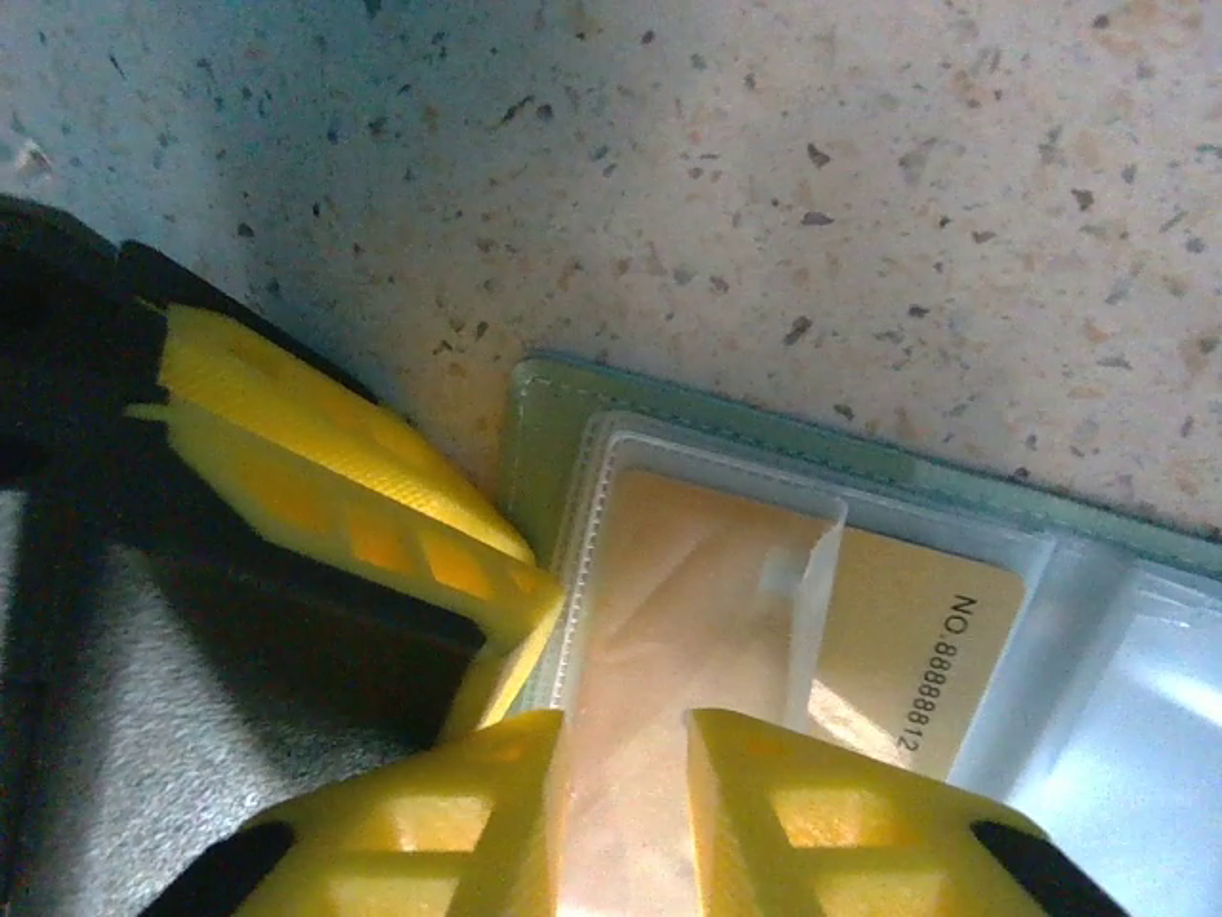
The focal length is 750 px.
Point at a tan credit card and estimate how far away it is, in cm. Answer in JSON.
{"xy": [919, 616], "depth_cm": 9.9}
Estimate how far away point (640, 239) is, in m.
0.102
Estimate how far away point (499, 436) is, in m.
0.118
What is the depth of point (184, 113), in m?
0.113
